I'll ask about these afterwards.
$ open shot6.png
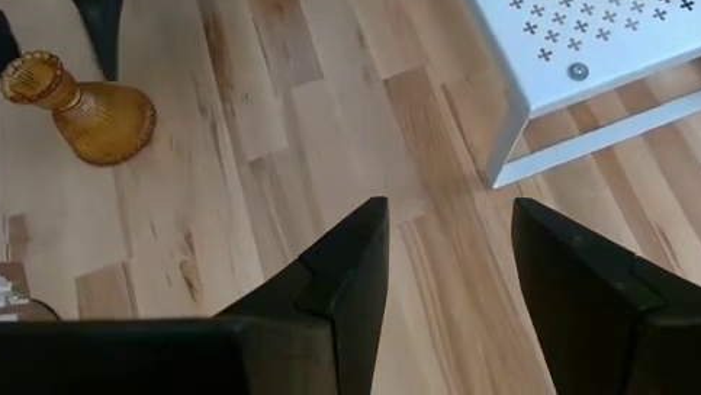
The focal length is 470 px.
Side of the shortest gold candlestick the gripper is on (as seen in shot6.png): right
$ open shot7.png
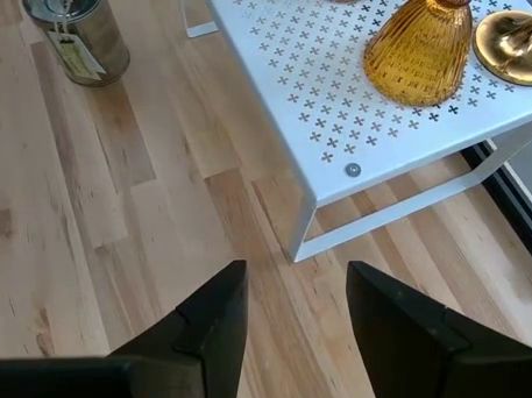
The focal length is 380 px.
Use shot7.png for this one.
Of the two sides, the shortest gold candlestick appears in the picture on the right.
